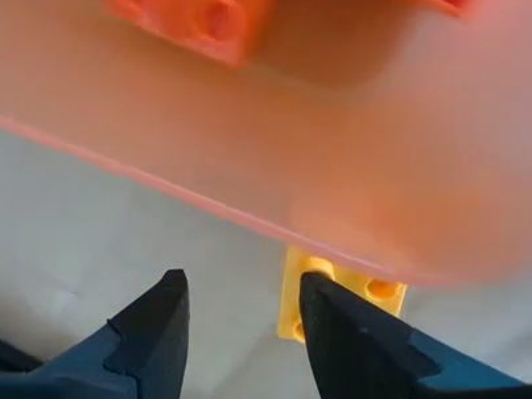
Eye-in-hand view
Counting only the direction the gripper points, the small yellow block at (379,291) is ahead of the jaw tips by 17 mm.
The arm's lateral step to align the jaws with the small yellow block at (379,291) is 42 mm to the right.
